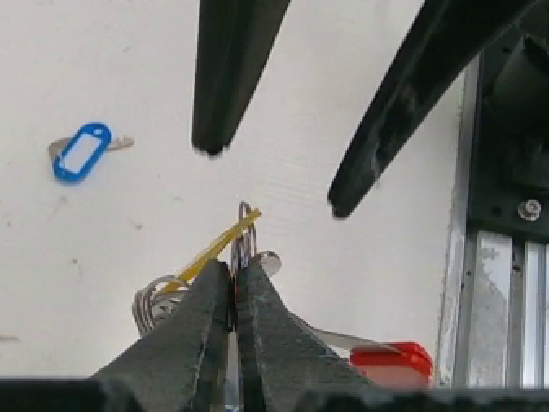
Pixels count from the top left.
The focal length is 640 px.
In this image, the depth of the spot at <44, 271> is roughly 0.36 meters.
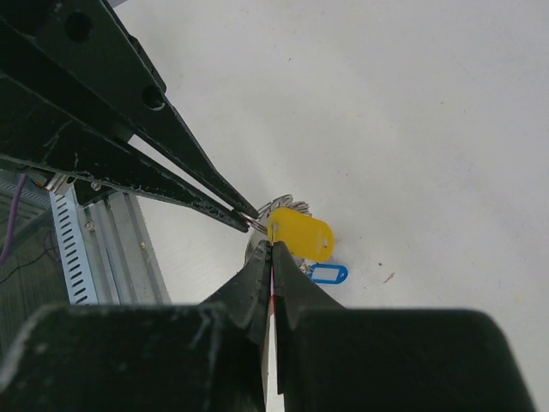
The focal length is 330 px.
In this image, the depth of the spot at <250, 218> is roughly 0.17 meters.
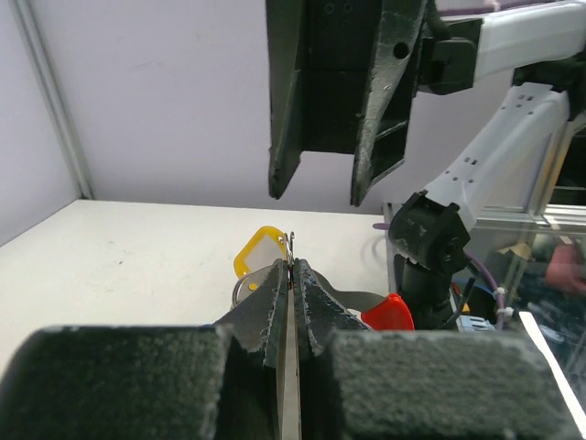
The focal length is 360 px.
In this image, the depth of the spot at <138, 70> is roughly 0.73 meters.
